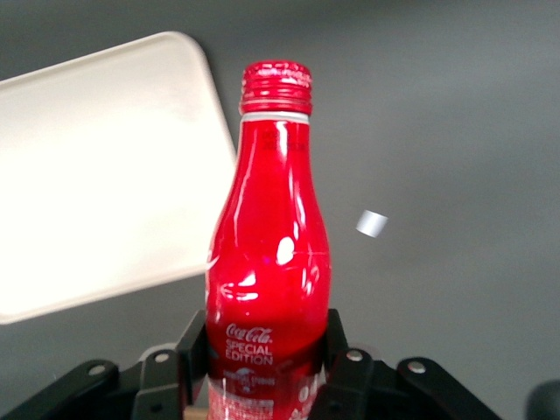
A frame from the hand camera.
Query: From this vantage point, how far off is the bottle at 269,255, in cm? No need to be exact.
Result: about 12 cm
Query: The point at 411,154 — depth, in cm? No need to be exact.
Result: about 39 cm
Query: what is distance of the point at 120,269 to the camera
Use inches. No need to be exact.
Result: about 16 in
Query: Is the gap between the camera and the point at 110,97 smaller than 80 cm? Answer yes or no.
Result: yes
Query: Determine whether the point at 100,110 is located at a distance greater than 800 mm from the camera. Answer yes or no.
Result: no
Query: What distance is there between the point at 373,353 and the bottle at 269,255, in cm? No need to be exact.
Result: about 40 cm
